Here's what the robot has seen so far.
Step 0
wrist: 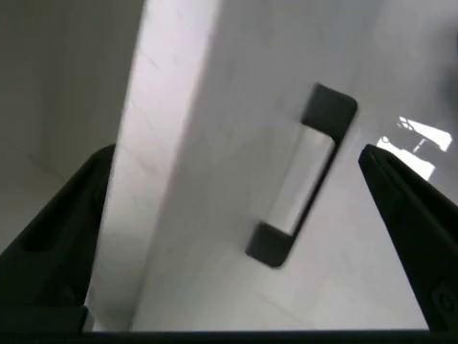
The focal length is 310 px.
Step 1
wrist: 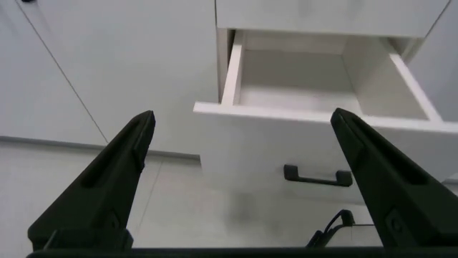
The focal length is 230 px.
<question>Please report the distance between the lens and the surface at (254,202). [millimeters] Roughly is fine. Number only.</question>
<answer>762</answer>
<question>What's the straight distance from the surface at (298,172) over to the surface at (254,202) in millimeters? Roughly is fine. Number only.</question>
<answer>434</answer>
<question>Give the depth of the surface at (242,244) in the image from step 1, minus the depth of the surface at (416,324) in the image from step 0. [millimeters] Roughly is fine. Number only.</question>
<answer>131</answer>
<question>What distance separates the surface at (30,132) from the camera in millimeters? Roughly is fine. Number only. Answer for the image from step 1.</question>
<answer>797</answer>
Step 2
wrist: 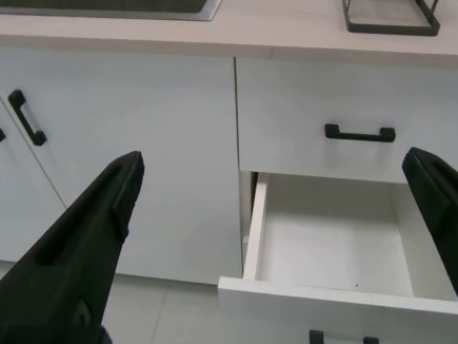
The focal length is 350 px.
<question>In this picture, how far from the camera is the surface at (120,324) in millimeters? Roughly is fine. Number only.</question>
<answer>945</answer>
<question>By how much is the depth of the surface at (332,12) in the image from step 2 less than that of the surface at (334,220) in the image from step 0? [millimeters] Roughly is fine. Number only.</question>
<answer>78</answer>
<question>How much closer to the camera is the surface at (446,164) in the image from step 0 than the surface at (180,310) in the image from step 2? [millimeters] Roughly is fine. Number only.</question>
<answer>460</answer>
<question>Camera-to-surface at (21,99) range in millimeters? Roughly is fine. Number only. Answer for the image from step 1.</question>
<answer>675</answer>
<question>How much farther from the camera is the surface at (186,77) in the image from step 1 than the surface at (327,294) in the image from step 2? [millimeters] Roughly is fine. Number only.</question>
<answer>104</answer>
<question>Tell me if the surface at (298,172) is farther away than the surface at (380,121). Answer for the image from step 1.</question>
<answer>Yes</answer>
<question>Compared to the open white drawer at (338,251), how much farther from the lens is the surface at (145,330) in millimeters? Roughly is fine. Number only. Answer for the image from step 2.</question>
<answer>247</answer>
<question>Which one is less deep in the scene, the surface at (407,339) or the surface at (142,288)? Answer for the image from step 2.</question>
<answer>surface at (407,339)</answer>
